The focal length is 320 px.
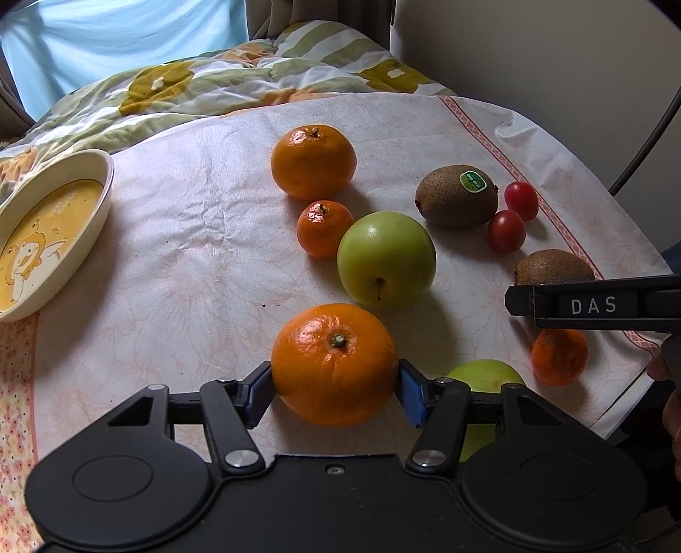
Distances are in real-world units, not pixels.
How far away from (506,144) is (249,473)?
37.6cm

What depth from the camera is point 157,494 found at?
0.145ft

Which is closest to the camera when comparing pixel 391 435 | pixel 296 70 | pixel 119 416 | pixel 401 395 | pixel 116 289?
pixel 119 416

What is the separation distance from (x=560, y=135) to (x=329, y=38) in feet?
2.516

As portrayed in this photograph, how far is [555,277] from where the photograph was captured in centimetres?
16.3

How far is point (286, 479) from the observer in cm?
5.6

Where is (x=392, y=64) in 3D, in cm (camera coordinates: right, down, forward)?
(16.6, -67.8, 74.5)

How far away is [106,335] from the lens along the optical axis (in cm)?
16.7

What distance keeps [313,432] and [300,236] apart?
11.3cm

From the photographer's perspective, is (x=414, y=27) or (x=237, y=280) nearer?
(x=237, y=280)

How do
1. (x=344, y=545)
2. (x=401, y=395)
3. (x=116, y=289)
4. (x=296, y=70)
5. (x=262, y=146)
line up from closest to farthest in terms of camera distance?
(x=344, y=545) < (x=401, y=395) < (x=116, y=289) < (x=262, y=146) < (x=296, y=70)

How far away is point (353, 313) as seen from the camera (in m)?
0.133

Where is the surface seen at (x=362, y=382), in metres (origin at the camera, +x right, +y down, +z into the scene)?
(0.010, 0.033, 0.116)

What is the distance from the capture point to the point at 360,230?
0.159 metres

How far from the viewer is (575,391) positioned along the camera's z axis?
15.8cm

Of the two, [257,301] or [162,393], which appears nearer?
[162,393]

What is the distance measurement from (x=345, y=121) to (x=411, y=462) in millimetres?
320

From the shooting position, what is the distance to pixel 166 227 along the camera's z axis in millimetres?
213

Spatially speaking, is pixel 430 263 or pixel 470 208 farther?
pixel 470 208

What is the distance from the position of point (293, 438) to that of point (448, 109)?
37.4cm

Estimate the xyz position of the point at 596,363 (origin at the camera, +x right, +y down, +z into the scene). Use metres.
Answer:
(0.189, 0.050, 0.168)

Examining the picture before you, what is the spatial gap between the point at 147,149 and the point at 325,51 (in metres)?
0.843

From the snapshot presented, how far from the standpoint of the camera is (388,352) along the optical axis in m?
0.126
